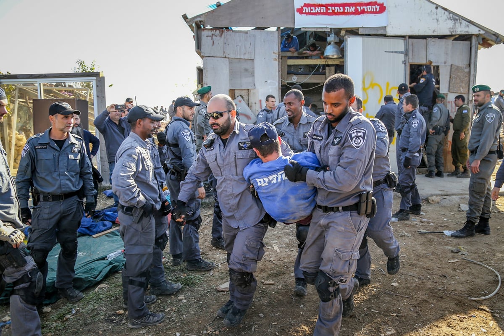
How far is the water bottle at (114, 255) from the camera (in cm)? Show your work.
Edges: (106, 257), (123, 252)
Actual size ≈ 25.1 cm
Apparent size = √((123 - 106)² + (257 - 252)²) = 18 px
Focal length ≈ 350 px
Distance = focal length × actual size / apparent size = 350 × 25.1 / 18 = 488.1 cm
